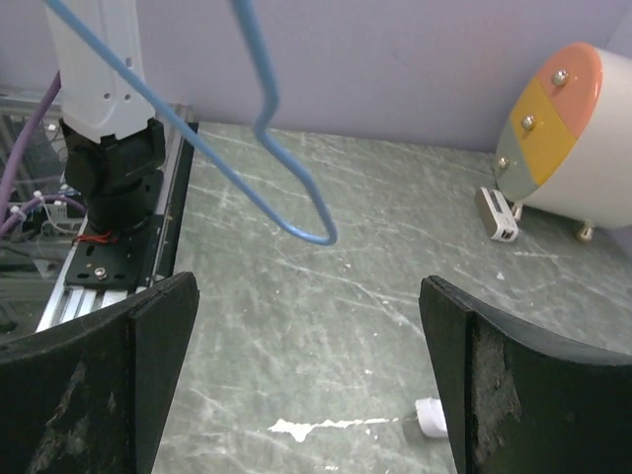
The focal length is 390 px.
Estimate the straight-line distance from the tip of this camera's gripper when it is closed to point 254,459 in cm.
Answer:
25.3

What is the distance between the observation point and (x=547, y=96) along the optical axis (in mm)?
582

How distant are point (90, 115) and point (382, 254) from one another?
366 millimetres

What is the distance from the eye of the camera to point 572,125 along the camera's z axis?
1.664 ft

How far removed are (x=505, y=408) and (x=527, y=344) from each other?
0.046 ft

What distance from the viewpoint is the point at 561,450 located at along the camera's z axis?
6.4cm

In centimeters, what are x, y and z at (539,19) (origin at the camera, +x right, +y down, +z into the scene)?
(36.4, -36.2, 64.7)

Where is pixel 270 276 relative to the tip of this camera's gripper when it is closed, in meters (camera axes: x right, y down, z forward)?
(-0.060, 0.034, 0.313)

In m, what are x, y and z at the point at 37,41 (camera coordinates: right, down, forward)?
(-0.429, -0.288, 0.575)

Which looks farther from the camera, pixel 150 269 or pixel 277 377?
pixel 150 269

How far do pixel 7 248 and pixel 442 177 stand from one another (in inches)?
37.27

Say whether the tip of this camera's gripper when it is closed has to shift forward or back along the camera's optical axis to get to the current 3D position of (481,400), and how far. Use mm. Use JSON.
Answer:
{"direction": "back", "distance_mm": 58}

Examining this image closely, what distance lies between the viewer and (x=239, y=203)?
1.771 feet

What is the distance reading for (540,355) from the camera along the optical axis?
0.070m

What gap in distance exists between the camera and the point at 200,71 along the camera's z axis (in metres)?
0.639

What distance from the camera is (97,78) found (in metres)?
0.316

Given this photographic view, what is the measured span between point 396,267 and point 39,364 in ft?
1.549

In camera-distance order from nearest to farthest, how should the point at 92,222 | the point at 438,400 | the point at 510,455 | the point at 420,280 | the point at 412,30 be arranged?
1. the point at 510,455
2. the point at 438,400
3. the point at 92,222
4. the point at 420,280
5. the point at 412,30

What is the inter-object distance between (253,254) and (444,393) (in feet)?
1.261

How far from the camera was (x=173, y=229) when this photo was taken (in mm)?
486

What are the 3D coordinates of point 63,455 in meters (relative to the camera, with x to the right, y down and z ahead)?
(-0.051, 0.043, 0.075)

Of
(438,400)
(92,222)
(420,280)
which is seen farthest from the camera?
(420,280)

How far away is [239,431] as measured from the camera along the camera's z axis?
0.338 m

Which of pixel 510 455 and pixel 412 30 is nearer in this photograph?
pixel 510 455

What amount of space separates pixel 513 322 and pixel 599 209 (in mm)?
596

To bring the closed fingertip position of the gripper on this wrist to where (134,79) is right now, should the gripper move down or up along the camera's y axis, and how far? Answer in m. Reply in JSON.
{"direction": "up", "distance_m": 0.146}
